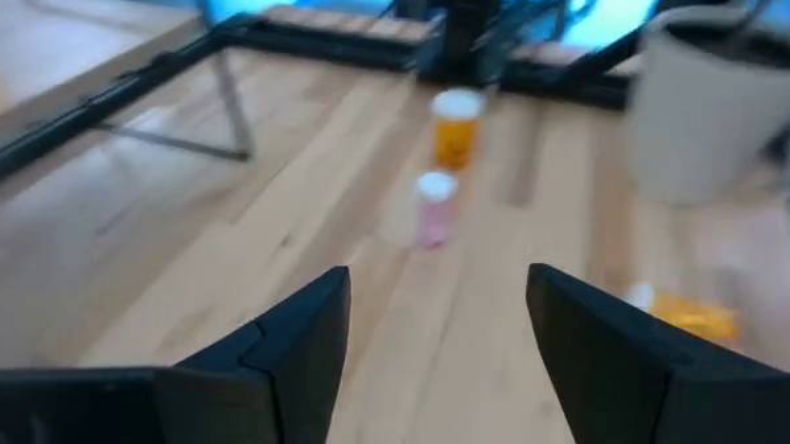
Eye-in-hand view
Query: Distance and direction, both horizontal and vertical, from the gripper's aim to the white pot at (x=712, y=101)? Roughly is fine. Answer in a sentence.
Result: The move is 229mm right and 23mm up.
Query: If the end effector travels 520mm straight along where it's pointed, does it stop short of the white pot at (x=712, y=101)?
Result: No
